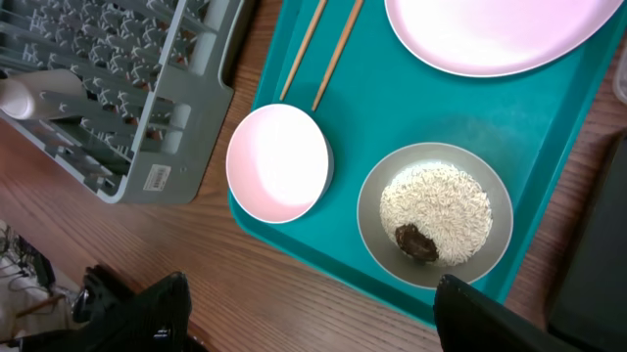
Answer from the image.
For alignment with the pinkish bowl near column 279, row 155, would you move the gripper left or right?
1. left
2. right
1. left
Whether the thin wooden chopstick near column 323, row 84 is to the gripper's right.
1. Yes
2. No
1. Yes
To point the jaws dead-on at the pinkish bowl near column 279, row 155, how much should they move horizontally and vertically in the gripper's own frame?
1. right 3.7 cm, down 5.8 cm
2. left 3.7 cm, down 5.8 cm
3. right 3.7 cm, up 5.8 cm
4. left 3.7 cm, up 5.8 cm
2. left 3.7 cm, down 5.8 cm
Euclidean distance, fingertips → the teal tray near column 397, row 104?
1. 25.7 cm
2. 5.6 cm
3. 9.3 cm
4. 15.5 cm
1. 25.7 cm
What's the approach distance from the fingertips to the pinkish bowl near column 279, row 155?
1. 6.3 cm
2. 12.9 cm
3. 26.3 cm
3. 26.3 cm
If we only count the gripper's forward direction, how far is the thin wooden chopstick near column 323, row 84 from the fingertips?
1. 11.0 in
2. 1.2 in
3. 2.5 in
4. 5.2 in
1. 11.0 in
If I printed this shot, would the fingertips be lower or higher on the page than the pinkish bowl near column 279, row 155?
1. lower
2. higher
1. lower
